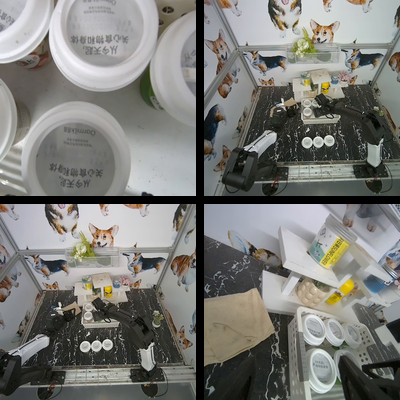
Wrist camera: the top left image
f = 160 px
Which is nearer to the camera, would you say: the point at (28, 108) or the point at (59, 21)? Looking at the point at (28, 108) and the point at (59, 21), the camera sits closer to the point at (59, 21).
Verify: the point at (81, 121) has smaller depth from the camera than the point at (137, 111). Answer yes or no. yes
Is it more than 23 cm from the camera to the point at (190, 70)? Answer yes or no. no
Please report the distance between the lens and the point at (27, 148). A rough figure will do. The z-distance from the camera to the point at (27, 148) is 9 cm.
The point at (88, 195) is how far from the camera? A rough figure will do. By my estimate, the point at (88, 195) is 9 cm from the camera.
